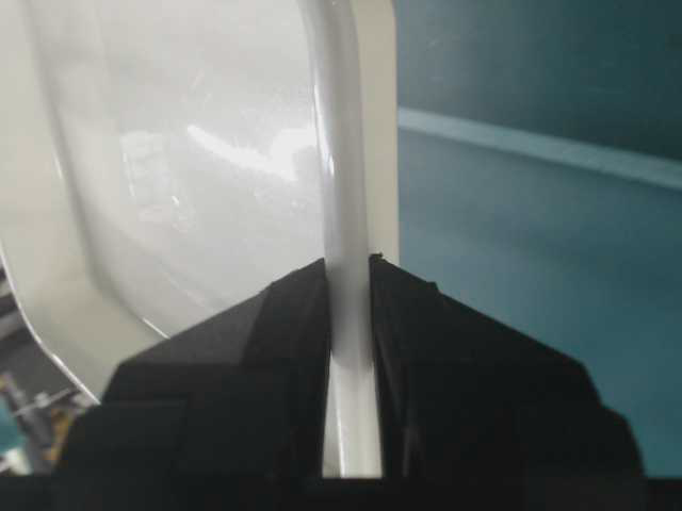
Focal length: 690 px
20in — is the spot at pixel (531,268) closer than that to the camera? Yes
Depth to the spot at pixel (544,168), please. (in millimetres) Around 348mm
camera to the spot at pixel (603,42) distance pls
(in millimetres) Around 297mm
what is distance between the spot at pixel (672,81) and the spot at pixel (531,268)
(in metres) Around 0.130m
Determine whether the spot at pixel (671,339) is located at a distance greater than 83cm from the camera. No
